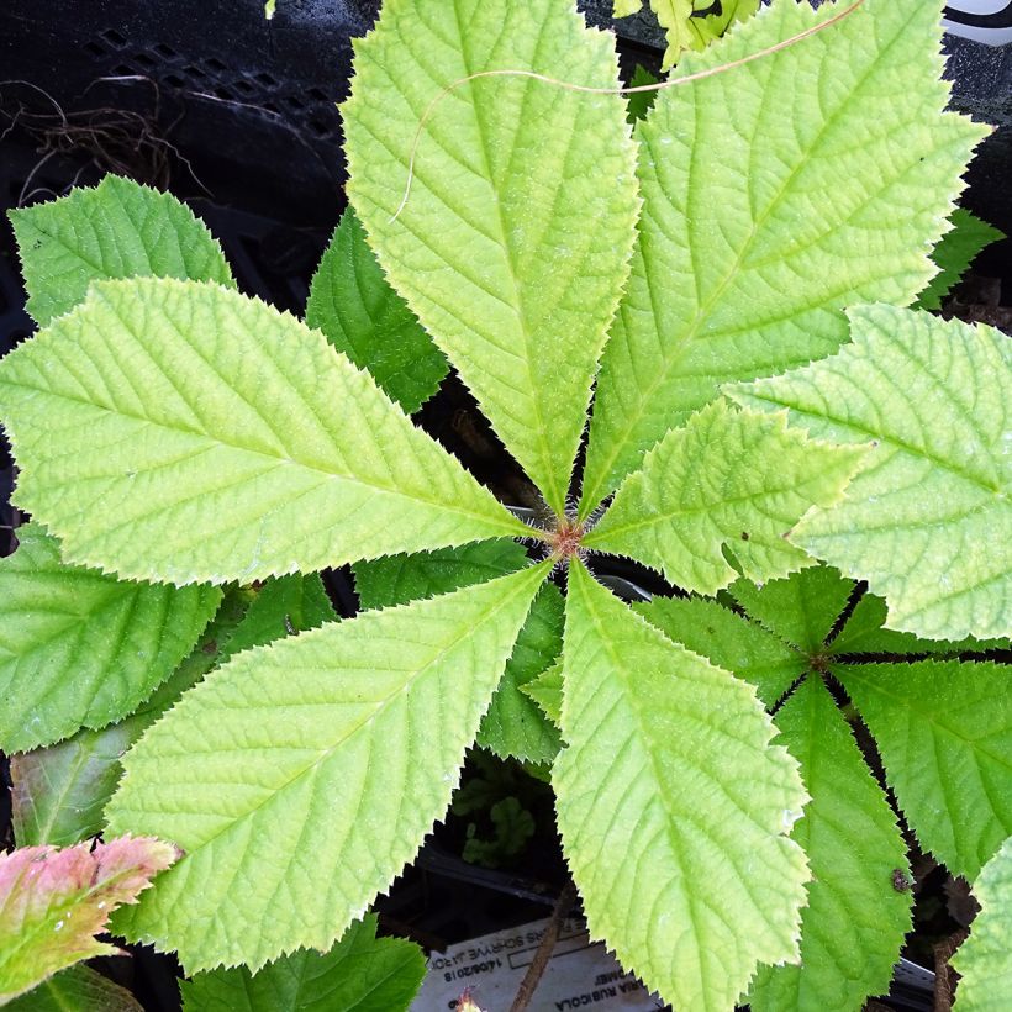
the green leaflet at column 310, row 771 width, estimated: 0.063 meters.
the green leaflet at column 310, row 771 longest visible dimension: 0.130 meters.
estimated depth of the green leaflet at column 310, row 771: 0.371 meters.
